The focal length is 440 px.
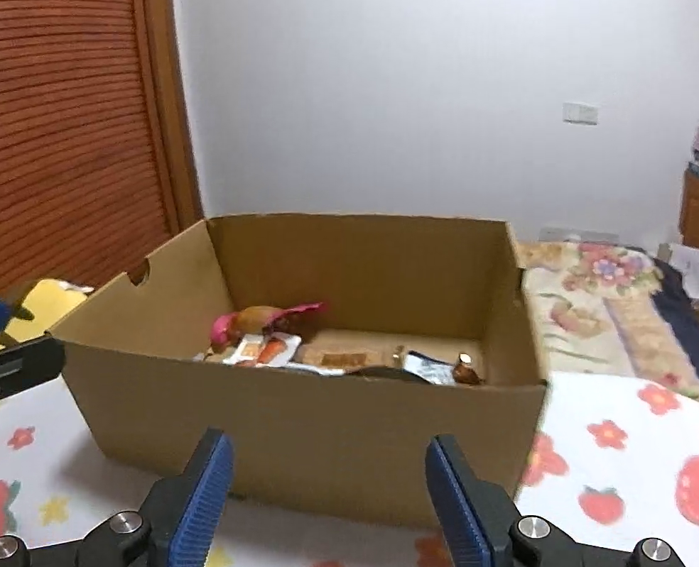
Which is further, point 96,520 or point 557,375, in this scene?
point 557,375

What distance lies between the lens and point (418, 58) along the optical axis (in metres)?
1.777

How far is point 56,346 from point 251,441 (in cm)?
12.1

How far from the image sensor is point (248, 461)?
238mm

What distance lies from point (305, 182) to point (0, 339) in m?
1.741

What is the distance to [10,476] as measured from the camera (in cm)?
26.3

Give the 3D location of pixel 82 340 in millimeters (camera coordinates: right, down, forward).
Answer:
(-192, 37, 272)

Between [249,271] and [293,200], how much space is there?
1846 mm

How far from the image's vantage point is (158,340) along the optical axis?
0.353 meters

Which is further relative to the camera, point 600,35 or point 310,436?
point 600,35

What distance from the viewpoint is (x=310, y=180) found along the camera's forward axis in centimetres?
216.8

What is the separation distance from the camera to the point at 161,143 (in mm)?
1177

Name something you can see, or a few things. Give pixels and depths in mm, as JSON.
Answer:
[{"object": "floral cover", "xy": [604, 304], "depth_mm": 991}]

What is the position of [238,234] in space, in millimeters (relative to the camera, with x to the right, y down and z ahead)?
(-114, -52, 439)

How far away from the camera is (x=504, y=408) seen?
176 millimetres

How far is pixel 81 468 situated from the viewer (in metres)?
0.281

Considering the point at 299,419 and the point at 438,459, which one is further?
the point at 299,419

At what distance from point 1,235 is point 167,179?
1.980 feet
